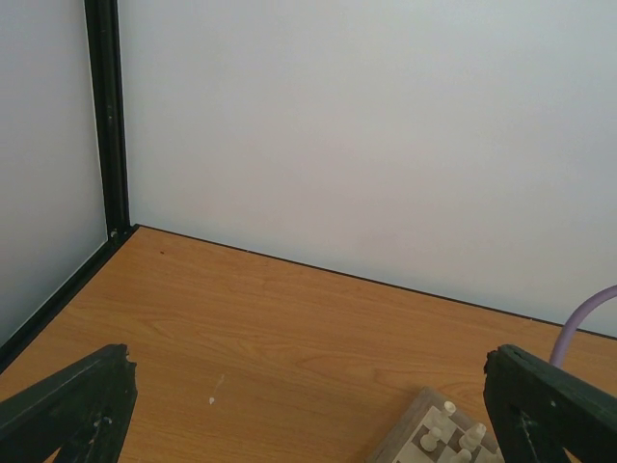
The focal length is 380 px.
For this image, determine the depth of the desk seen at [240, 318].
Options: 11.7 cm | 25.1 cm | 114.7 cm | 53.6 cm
53.6 cm
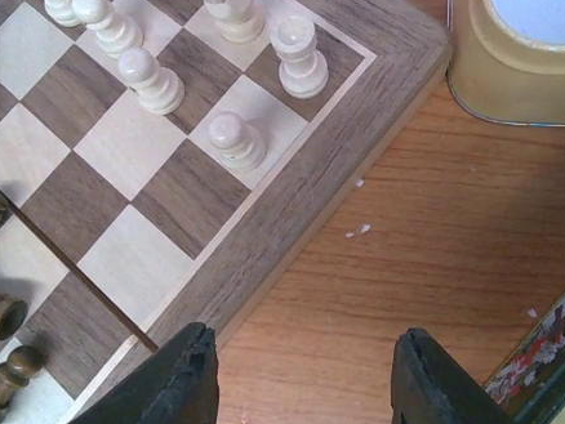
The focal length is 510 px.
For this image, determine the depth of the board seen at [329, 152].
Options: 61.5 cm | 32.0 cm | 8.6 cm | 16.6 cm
16.6 cm
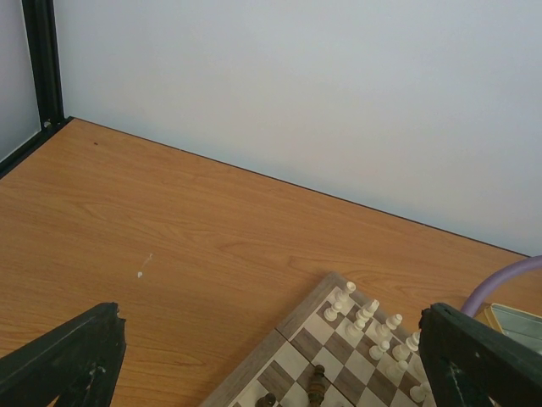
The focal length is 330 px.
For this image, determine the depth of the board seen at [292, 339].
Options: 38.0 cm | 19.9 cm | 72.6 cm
38.0 cm
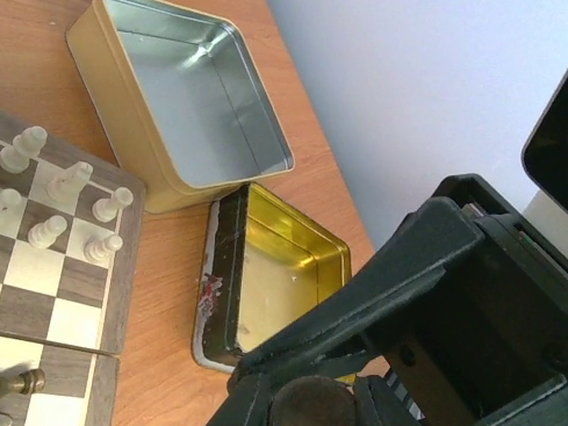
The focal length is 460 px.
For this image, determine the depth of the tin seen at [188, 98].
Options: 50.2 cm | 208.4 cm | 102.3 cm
50.2 cm
